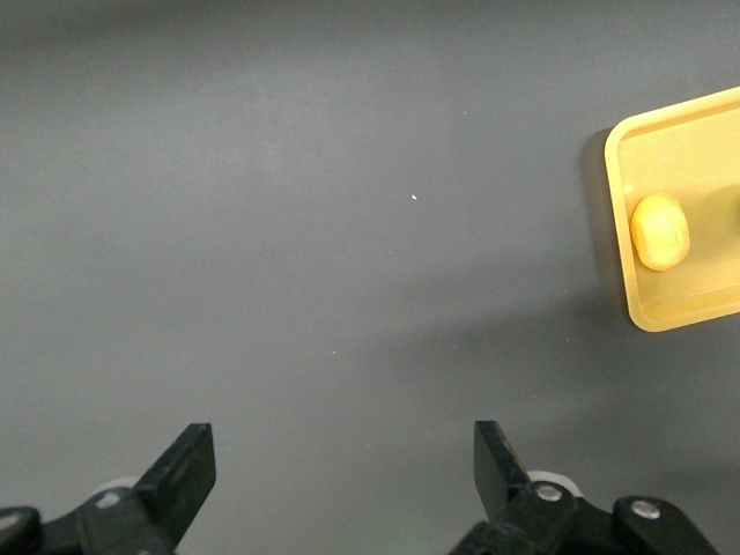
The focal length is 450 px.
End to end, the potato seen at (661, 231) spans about 9 cm.
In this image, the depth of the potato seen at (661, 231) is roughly 52 cm.
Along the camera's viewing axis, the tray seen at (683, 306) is 57 cm out.
